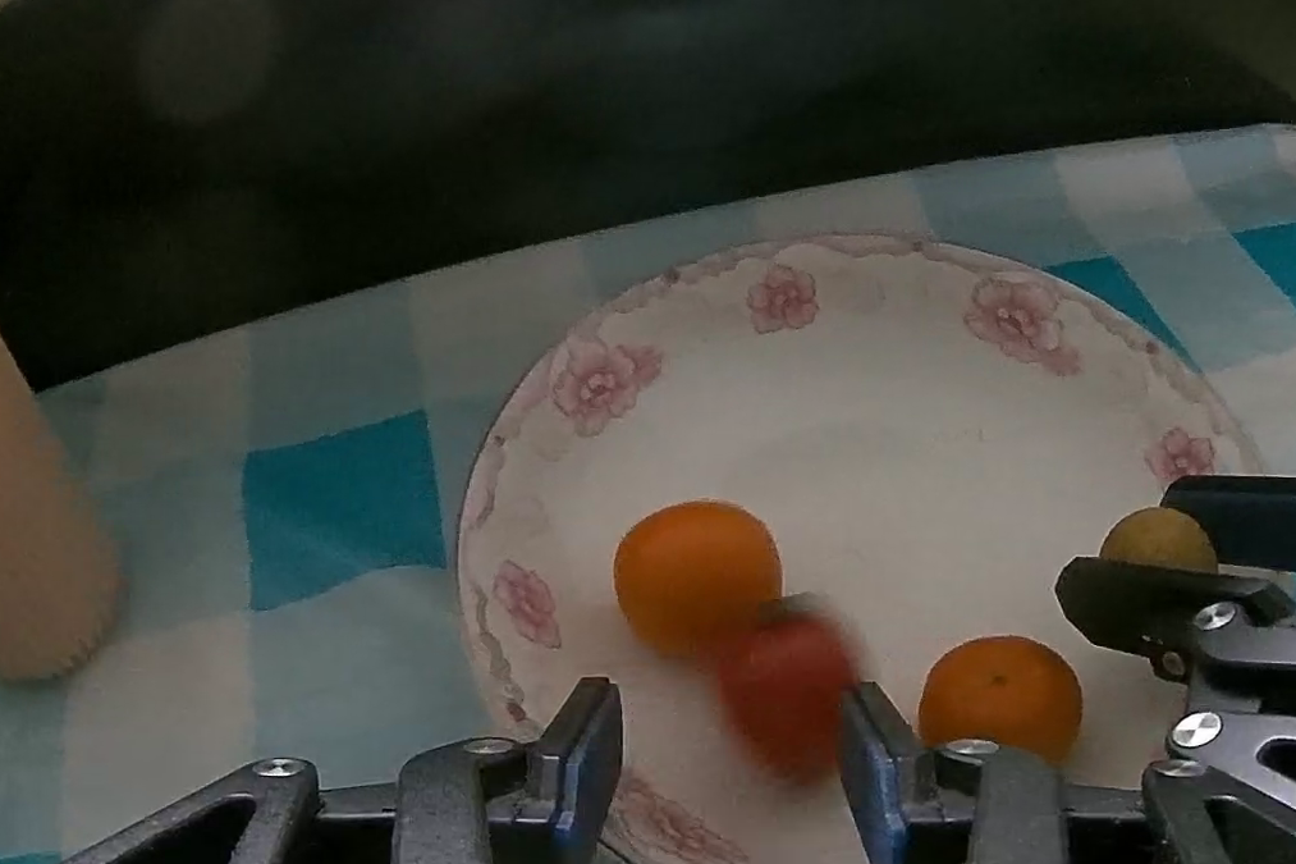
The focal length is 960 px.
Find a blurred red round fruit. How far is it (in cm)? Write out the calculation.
Position in the image: (787, 691)
Edge pixels: (741, 742), (855, 653)
Size in the image = √((855 − 741)² + (742 − 653)²) = 145 px
Real size ≈ 2.8 cm
Distance = focal length × real size / size in the image = 960 × 2.8 / 145 = 18.5 cm
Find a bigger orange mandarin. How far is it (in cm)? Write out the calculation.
Position in the image: (697, 574)
Edge pixels: (629, 629), (764, 523)
Size in the image = √((764 − 629)² + (629 − 523)²) = 172 px
Real size ≈ 3.5 cm
Distance = focal length × real size / size in the image = 960 × 3.5 / 172 = 19.5 cm
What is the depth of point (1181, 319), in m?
0.278
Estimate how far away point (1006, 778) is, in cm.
9.9
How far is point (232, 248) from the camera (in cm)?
25.6
